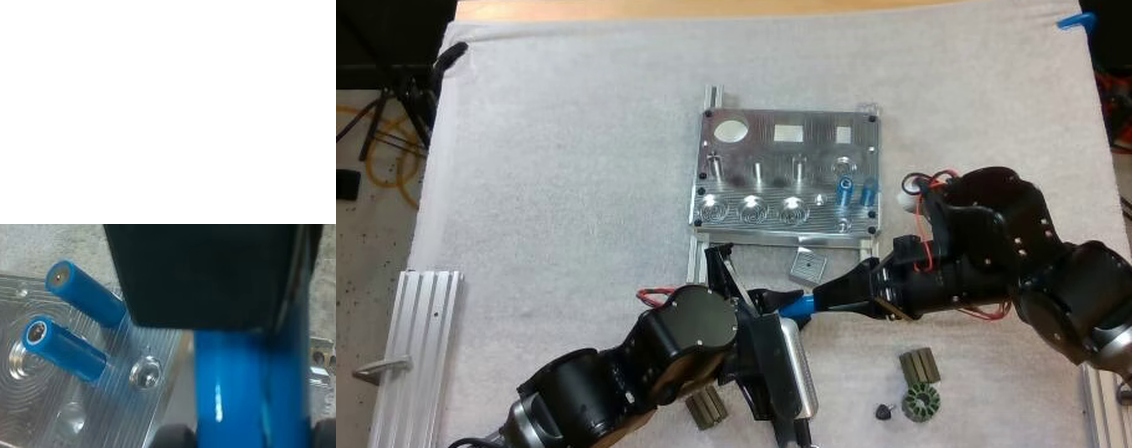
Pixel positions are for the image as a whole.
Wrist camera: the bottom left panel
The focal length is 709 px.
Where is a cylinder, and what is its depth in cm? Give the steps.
Pixel: (256, 400)
Edge pixels: (197, 410), (309, 407)
Apparent span = sqrt((309 - 197)**2 + (410 - 407)**2) = 112 px
Physical span ~ 1.5 cm
Distance from the camera = focal length * physical span / apparent span = 709 * 1.5 / 112 = 9.5 cm
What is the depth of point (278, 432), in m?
0.092
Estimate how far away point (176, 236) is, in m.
0.086
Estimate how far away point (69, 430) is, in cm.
36.7
